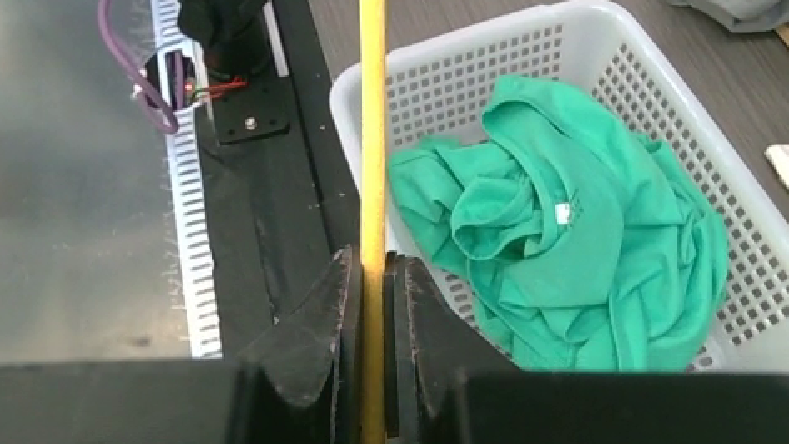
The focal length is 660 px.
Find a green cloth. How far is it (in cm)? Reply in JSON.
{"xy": [589, 247], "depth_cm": 43.0}
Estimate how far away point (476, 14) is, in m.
0.694
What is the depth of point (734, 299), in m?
0.485
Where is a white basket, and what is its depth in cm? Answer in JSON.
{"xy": [783, 321], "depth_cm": 44.7}
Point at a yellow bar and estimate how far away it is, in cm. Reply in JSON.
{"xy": [371, 54], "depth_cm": 14.3}
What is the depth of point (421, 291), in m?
0.112
